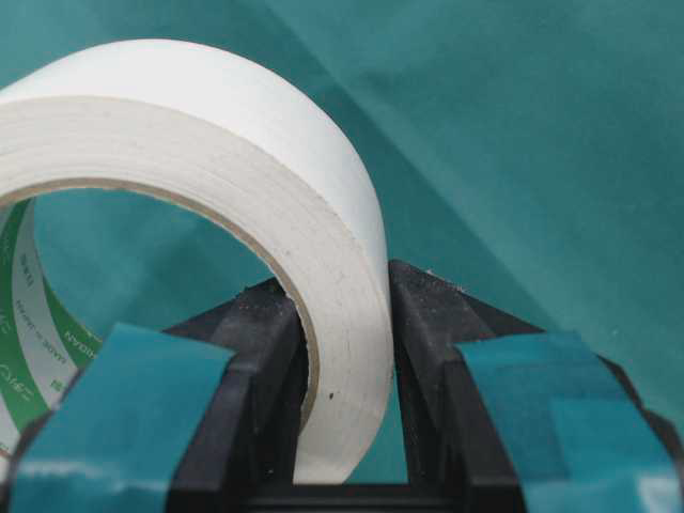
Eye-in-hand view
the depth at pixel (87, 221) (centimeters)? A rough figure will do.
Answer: It's roughly 40 centimeters from the lens.
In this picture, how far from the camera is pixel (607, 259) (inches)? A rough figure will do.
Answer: 12 inches from the camera.
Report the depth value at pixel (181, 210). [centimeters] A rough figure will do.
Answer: It's roughly 37 centimeters from the lens.
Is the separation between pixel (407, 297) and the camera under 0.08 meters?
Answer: No.
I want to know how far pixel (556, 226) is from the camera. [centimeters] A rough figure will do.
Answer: Approximately 30 centimeters.
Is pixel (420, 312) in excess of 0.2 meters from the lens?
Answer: No.
